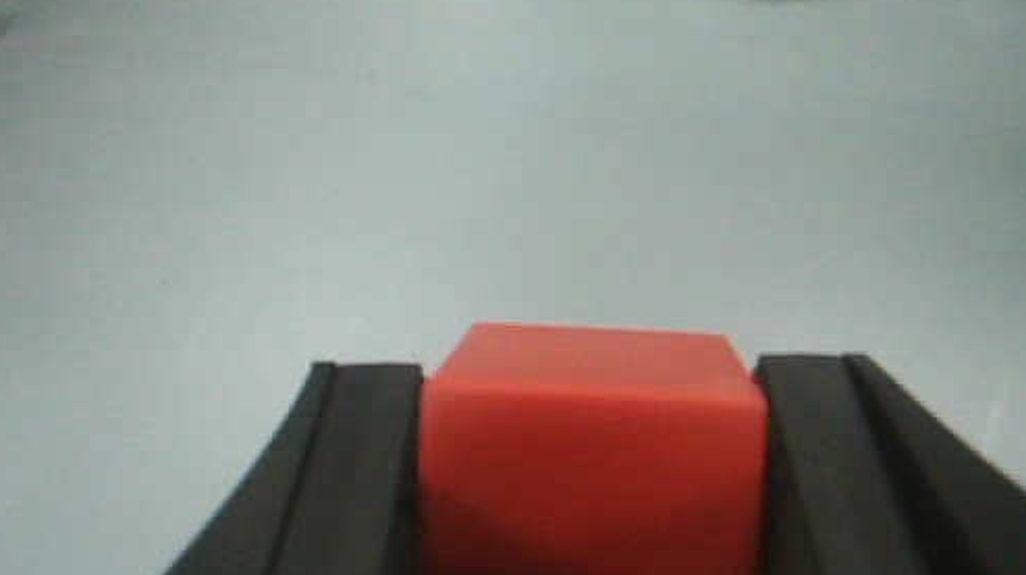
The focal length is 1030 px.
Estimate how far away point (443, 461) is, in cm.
10.3
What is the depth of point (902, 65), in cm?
146.3
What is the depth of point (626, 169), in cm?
141.4
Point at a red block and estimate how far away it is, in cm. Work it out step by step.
Position in the image: (595, 455)
Edge pixels: (422, 503), (759, 503)
Span in pixels = 759 - 422 = 337 px
Real span ~ 3.4 cm
Depth = focal length * real span / span in pixels = 1030 * 3.4 / 337 = 10.4 cm
